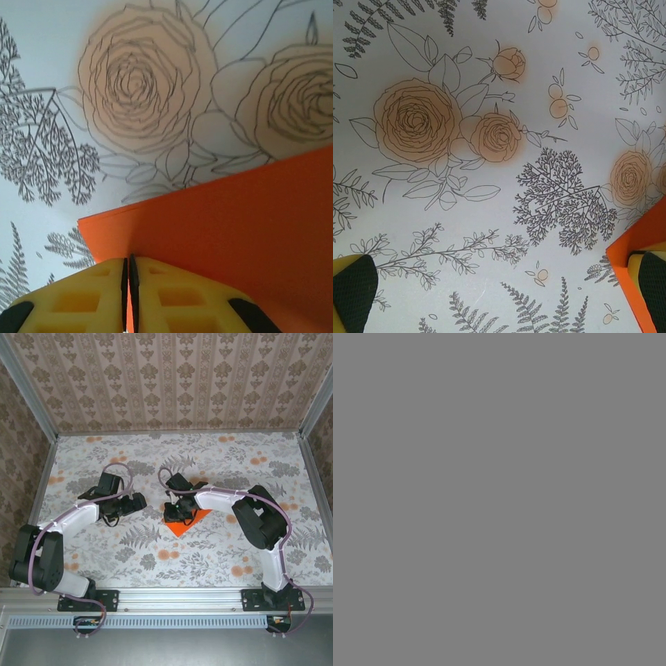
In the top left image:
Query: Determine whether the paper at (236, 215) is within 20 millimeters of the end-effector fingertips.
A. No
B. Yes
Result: A.
